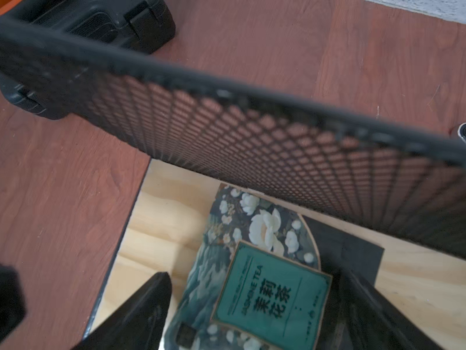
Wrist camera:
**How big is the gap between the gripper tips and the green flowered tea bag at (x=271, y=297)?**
0.8 centimetres.

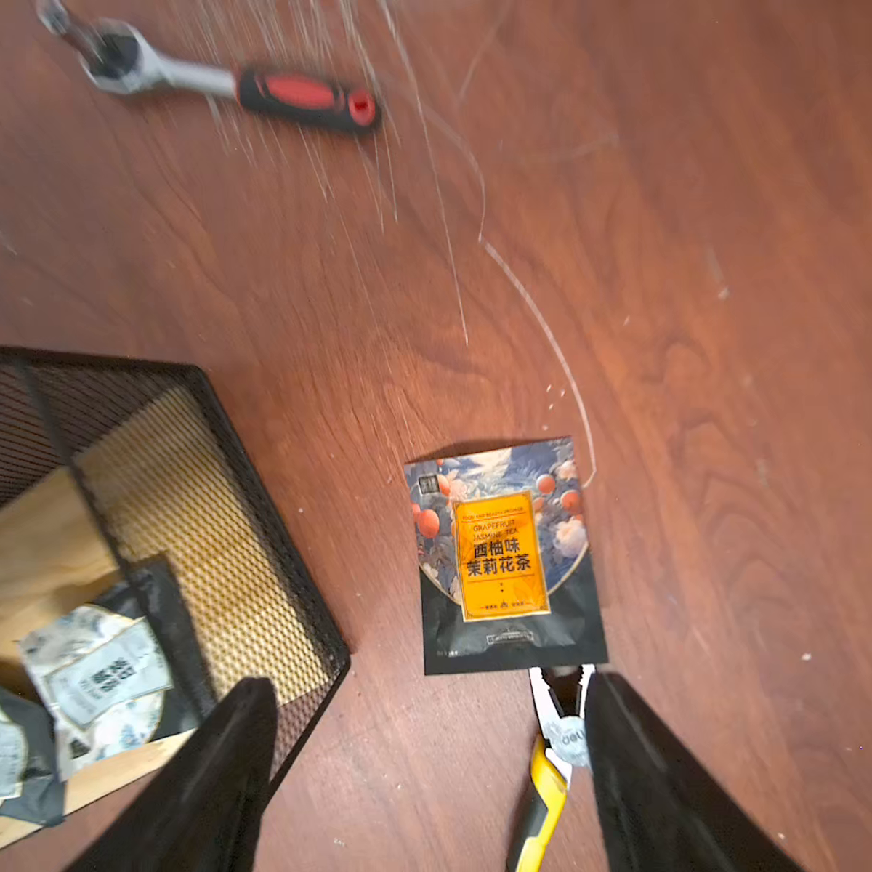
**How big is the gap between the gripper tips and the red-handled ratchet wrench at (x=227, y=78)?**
25.7 centimetres.

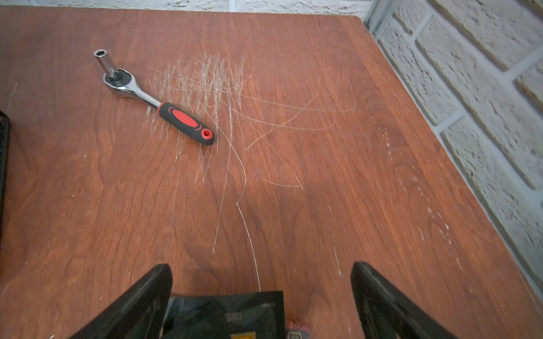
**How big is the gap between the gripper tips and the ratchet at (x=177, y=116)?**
15.6 centimetres.

